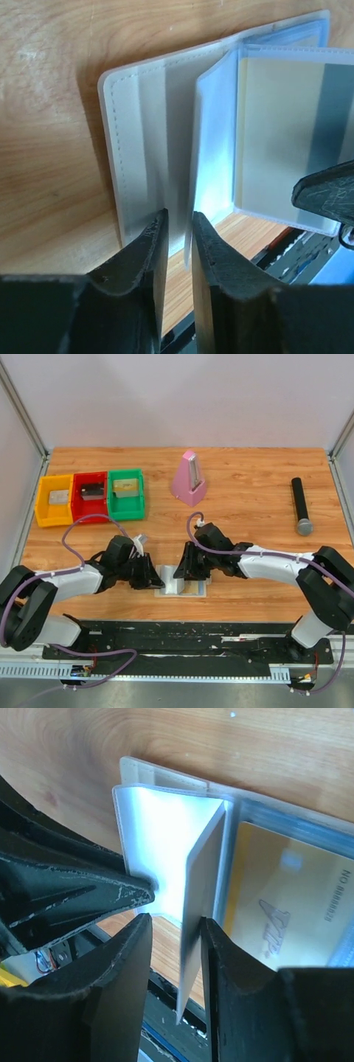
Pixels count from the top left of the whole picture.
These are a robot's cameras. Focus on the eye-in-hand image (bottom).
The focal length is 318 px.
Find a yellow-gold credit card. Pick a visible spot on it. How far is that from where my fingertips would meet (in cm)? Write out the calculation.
Where the fingertips would meet: at (175, 921), depth ≈ 14.9 cm
Yellow-gold credit card: at (295, 907), depth ≈ 13.9 cm
Ahead = object depth - fingertip depth = 13.9 - 14.9 = -1.0 cm
Right of the fingertips ≈ 5.3 cm
Down from the fingertips ≈ -0.7 cm
Total distance = √(ahead² + right² + down²) = √((-1.0)² + 5.3² + (-0.7)²) = 5.4 cm
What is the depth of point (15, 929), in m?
0.170
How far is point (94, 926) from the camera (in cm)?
32.1
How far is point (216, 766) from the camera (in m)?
0.146
